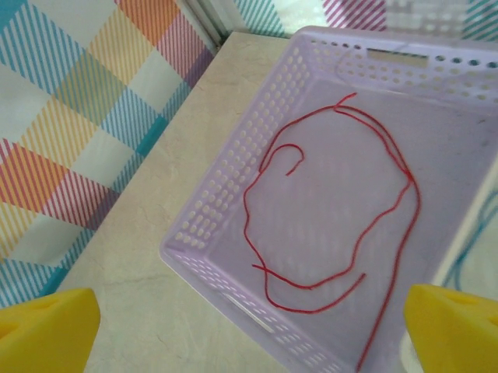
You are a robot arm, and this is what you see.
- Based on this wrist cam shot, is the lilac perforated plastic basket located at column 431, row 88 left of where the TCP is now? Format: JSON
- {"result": false}
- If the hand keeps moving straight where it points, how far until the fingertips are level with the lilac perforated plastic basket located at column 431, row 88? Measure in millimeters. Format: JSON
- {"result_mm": 297}
